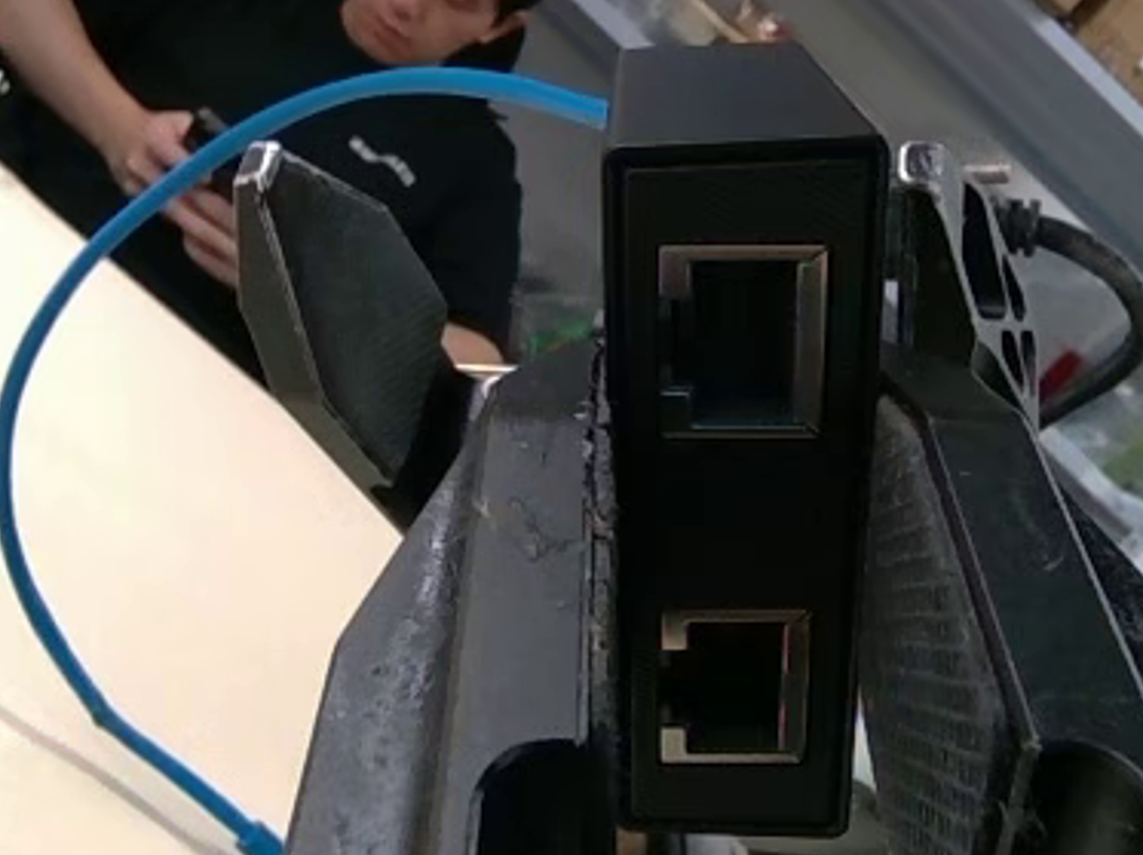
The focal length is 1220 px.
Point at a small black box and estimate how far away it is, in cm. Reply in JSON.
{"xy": [746, 173], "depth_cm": 8.5}
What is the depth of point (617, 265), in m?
0.088
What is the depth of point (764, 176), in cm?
8.5
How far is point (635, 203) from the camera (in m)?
0.087
